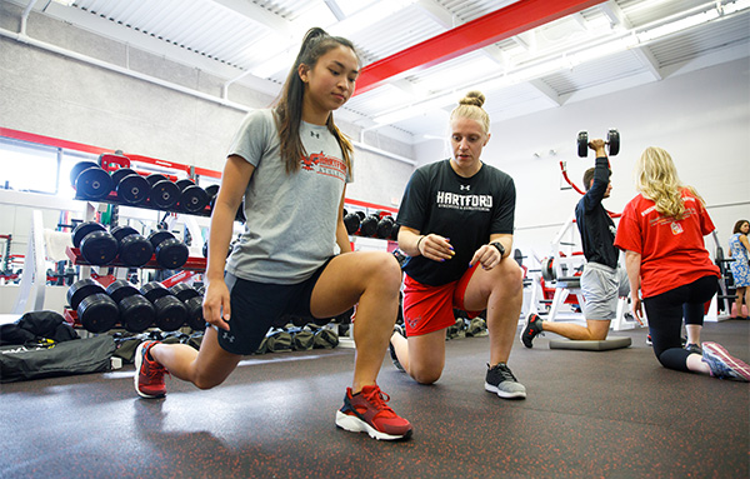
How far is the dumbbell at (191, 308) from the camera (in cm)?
319.3
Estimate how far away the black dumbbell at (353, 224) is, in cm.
391.6
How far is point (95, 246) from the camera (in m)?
2.75
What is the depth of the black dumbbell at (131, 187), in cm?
291.4
